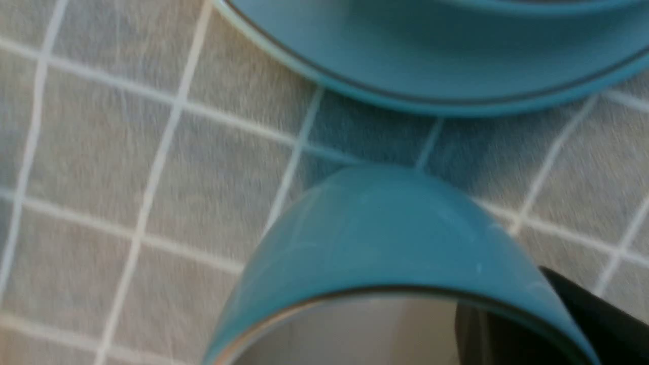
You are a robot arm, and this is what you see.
Distance of the spot at pixel 573,55 from camera < 200 mm? (yes/no) Yes.
How far does the camera sit from the spot at pixel 298,14, in mm? Leave out the unit. 116
Can you tell how far the spot at pixel 190,228 is from the camera, in mm? Leave out the unit. 145
Depth to the spot at pixel 482,112, please. I need it in mm. Leave out the unit. 122
Looking at this photo, what's the depth of the spot at pixel 171,57, in mm? Leave out the unit. 132
Report the depth value at the spot at pixel 258,153. I need it in mm. Leave out the unit. 140
